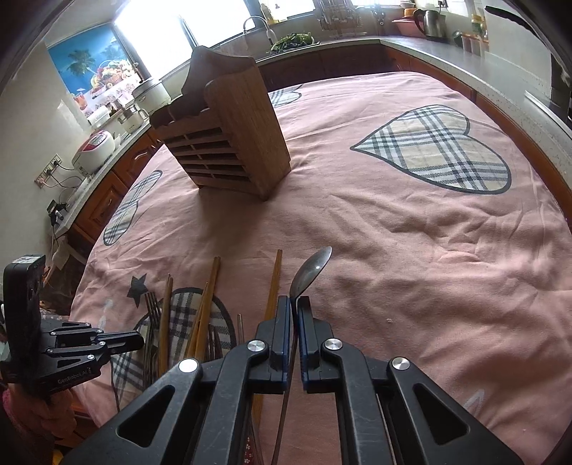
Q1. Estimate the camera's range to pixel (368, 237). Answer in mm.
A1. 167 millimeters

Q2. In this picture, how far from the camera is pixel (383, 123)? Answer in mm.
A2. 260 millimeters

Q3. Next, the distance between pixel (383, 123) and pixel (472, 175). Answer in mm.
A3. 154 millimeters

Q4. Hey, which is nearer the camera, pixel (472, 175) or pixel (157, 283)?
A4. Pixel (472, 175)

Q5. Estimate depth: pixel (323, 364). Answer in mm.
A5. 74 millimeters

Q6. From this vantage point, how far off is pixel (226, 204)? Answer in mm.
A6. 255 millimeters

